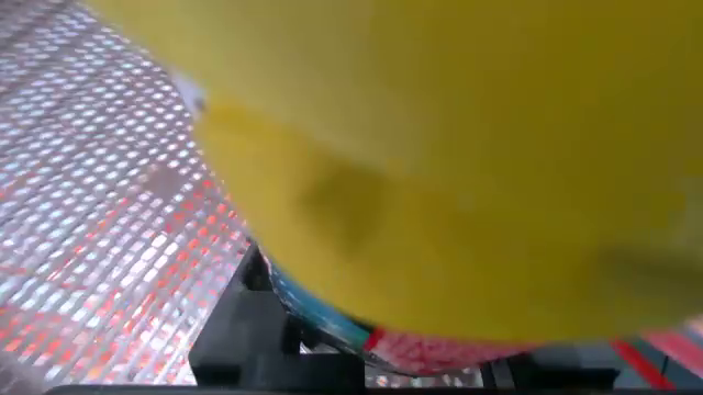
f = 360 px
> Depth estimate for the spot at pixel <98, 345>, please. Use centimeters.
It's 22.1 centimeters away.
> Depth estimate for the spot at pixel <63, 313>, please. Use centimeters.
It's 22.4 centimeters away.
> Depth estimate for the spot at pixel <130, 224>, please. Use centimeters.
It's 24.4 centimeters away.
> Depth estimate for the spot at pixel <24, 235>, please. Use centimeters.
It's 23.3 centimeters away.
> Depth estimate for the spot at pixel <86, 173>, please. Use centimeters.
It's 25.0 centimeters away.
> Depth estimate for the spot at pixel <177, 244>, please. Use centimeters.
It's 24.2 centimeters away.
